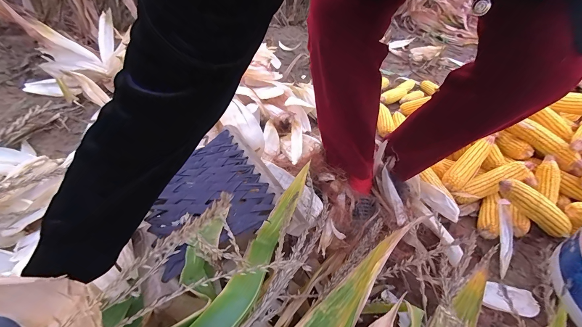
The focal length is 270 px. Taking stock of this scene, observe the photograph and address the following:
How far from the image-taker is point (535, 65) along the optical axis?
1.285ft

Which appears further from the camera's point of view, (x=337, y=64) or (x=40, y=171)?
(x=40, y=171)

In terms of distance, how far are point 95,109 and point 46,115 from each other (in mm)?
119

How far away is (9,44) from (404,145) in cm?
144.5

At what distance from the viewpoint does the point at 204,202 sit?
0.388 meters

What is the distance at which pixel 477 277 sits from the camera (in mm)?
420

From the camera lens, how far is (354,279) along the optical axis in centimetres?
36.2

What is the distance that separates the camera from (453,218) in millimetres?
616

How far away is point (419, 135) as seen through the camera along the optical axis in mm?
535

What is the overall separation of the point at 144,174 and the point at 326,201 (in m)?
0.323

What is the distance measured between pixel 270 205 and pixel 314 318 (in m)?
0.156

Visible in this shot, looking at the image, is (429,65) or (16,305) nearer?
(16,305)

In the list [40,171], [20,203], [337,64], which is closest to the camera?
[337,64]

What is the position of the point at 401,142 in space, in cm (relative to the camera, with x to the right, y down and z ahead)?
(23.5, -4.5, 56.7)

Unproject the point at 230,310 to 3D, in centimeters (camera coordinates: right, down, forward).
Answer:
(-6.4, 15.7, 28.4)

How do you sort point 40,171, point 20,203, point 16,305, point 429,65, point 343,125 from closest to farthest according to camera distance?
1. point 16,305
2. point 343,125
3. point 20,203
4. point 40,171
5. point 429,65

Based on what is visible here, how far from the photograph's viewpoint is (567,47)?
363 millimetres

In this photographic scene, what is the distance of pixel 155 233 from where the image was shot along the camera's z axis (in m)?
0.339

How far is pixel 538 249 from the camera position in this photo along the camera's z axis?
628 millimetres

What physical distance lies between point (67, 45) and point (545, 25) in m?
1.211

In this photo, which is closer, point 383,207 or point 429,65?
point 383,207

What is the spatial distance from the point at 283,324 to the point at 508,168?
699 mm

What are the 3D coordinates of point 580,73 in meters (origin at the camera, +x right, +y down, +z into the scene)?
(0.388, -0.121, 0.358)
